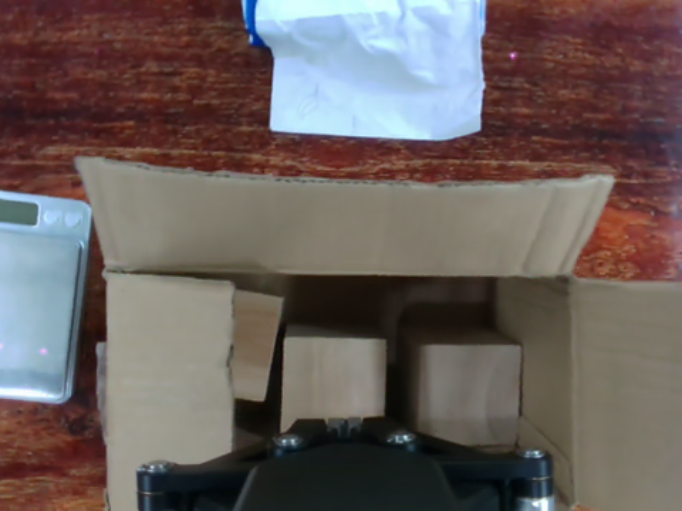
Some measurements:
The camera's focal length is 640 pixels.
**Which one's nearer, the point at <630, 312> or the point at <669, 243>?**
the point at <630, 312>

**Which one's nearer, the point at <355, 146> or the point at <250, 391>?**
the point at <250, 391>

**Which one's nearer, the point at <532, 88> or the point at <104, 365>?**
the point at <104, 365>

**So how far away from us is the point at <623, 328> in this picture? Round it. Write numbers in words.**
twenty-seven centimetres

